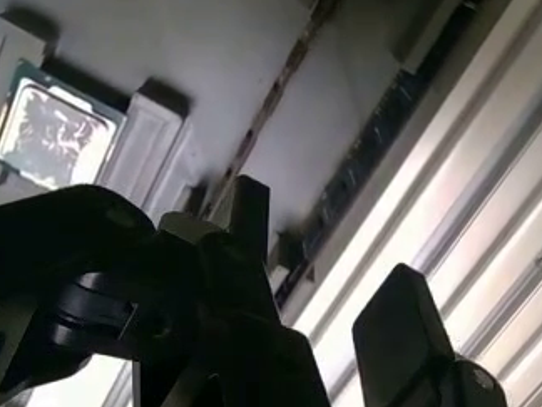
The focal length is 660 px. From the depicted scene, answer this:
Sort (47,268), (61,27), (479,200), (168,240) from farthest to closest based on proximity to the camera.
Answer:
(479,200) → (61,27) → (168,240) → (47,268)

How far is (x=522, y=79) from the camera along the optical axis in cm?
22.6

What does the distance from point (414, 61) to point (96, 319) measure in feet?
0.440

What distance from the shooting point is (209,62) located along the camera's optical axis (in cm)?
22.2

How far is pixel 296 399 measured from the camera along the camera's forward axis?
8.1 cm

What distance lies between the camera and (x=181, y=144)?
0.762 feet

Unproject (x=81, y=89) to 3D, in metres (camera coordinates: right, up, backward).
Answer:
(-0.063, 0.037, -0.227)

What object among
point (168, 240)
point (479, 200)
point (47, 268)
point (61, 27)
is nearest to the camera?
point (47, 268)

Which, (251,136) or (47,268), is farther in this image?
(251,136)

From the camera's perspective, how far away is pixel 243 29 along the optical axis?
218 millimetres

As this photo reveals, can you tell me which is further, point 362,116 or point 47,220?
point 362,116

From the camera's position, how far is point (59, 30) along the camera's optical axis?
0.725 ft

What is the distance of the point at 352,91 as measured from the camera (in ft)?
0.733

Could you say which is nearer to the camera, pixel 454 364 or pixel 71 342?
pixel 71 342

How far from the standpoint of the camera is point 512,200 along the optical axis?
0.794ft

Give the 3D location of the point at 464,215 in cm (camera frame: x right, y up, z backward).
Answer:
(7.2, -0.5, -24.5)

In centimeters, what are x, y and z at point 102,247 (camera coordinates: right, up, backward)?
(-2.5, -0.7, -10.0)

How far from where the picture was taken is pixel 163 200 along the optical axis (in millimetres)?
238

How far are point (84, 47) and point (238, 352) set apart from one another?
16.2 centimetres

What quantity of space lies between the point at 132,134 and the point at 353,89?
0.074m

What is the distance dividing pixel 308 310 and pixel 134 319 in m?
0.169

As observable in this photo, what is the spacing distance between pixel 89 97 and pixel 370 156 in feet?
0.303

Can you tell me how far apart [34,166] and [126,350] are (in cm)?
14.2
